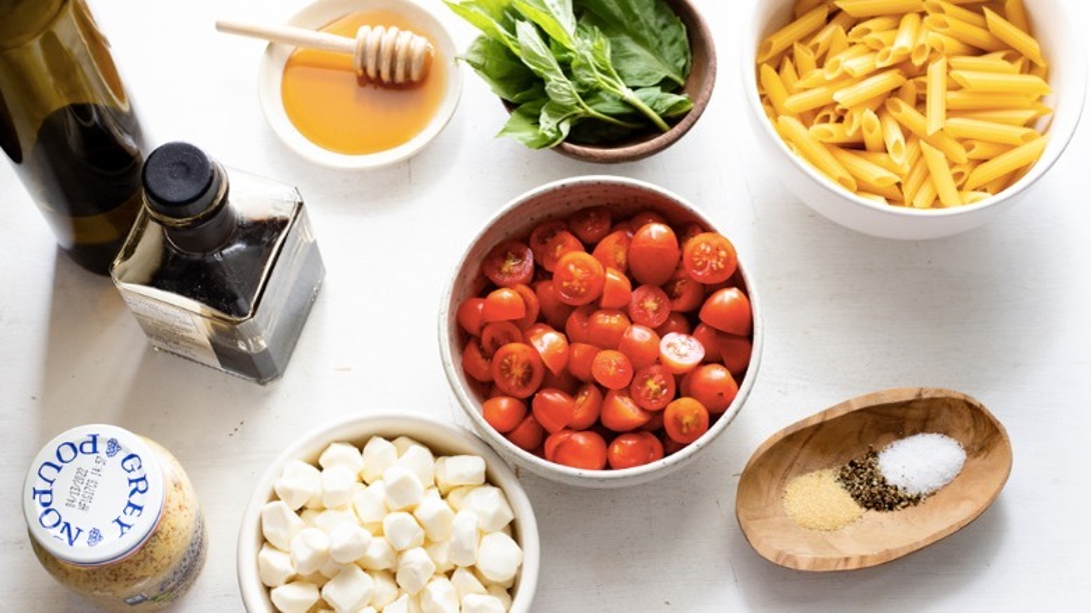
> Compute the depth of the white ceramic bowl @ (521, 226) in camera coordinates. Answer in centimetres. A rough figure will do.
Around 93cm.
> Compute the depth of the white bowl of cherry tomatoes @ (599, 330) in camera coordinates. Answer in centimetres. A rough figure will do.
Around 90cm.
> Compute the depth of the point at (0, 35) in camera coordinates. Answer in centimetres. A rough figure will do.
Around 82cm.
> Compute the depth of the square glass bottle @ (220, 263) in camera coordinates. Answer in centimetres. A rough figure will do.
Around 87cm.
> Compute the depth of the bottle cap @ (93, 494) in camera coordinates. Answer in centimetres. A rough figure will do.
Around 83cm.
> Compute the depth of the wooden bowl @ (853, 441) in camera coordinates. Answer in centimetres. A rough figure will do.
Around 93cm.
